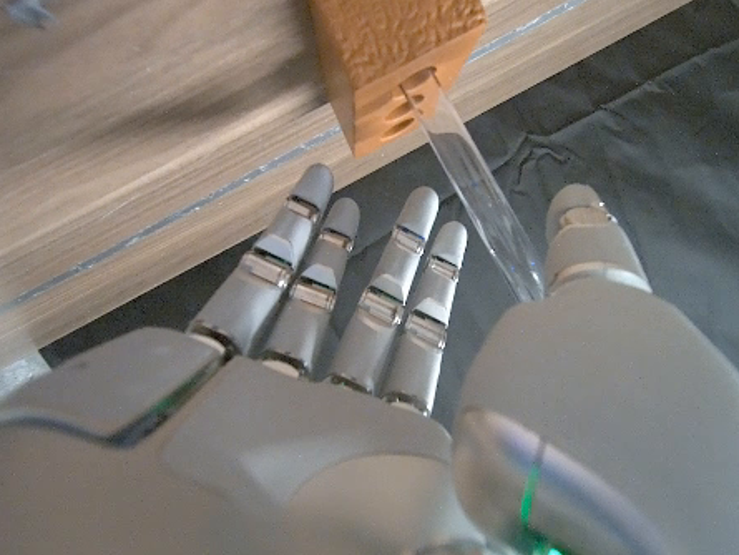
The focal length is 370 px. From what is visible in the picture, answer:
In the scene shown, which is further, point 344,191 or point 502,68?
point 344,191

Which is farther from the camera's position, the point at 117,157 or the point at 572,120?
the point at 572,120

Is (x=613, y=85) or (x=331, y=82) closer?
(x=331, y=82)

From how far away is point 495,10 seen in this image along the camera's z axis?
23.2 cm

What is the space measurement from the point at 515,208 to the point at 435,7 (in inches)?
18.91

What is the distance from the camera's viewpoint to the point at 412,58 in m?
0.131

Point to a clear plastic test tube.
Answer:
[469, 180]

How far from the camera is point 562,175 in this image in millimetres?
559

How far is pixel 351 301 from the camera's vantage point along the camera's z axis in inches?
22.74

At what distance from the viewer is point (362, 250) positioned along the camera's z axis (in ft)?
1.866

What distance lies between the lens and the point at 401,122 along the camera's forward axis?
199mm

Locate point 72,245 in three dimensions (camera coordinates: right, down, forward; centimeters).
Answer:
(-19.1, -1.9, 25.0)

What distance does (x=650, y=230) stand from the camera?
1.872ft

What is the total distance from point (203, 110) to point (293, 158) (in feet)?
0.434

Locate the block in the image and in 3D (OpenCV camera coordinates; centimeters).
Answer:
(391,44), at (0.8, -7.4, 13.0)

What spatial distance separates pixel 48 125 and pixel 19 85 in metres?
0.023

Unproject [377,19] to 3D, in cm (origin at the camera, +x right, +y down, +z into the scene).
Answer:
(0.3, -8.1, 12.9)

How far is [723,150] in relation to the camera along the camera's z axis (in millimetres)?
557

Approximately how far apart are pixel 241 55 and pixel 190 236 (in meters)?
0.262
